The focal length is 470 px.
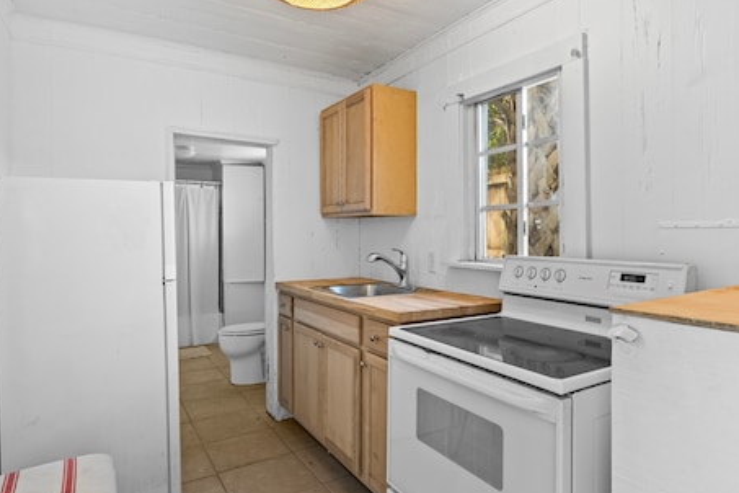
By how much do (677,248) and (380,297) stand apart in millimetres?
1402

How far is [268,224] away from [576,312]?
2.24 meters

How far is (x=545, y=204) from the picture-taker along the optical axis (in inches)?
81.7

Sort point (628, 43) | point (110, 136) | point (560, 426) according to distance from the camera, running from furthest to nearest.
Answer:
point (110, 136) → point (628, 43) → point (560, 426)

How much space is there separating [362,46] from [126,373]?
2145 millimetres

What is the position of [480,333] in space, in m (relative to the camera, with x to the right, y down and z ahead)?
(0.39, 0.30, 1.63)

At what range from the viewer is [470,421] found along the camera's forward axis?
1.36 meters

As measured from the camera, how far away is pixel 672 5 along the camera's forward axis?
4.94 feet

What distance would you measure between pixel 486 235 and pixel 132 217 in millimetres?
1701

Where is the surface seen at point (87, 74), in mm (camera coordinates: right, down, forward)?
(-1529, -943, 2704)

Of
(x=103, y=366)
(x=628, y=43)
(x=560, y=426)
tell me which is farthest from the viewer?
(x=103, y=366)

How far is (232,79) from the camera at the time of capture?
3075 mm

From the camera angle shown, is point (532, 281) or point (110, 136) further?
point (110, 136)

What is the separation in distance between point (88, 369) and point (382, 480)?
4.40 feet

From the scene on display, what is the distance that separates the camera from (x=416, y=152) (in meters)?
2.85

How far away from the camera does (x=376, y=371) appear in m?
2.07

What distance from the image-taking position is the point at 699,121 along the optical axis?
4.73 feet

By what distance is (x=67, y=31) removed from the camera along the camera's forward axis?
8.62ft

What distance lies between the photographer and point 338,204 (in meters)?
3.11

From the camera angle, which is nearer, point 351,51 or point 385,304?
point 385,304

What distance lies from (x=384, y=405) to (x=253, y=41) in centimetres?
217

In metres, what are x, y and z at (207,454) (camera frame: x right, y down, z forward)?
(-0.91, 1.19, 2.80)

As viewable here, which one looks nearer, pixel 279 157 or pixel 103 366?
pixel 103 366
